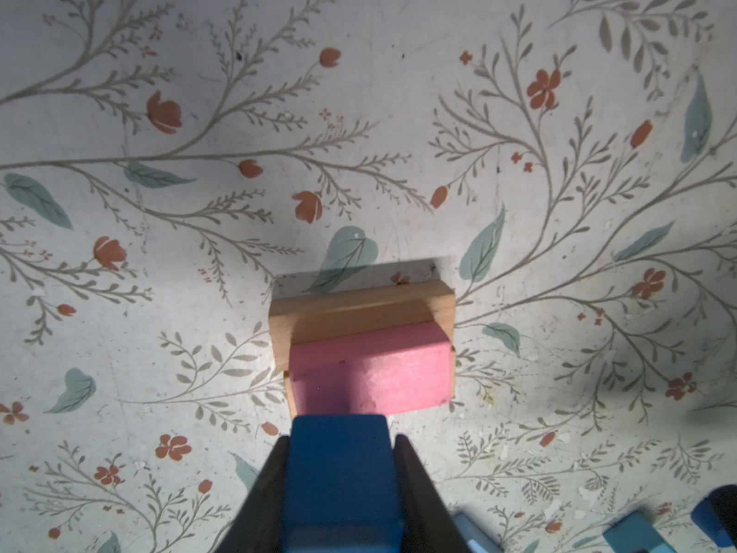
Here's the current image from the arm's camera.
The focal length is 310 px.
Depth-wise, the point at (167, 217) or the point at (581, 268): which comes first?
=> The point at (167, 217).
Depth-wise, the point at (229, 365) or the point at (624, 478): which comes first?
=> The point at (229, 365).
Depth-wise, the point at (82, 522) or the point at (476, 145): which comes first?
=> The point at (476, 145).
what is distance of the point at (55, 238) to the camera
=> 0.105 m.
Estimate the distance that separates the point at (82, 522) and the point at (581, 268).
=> 0.278 m.
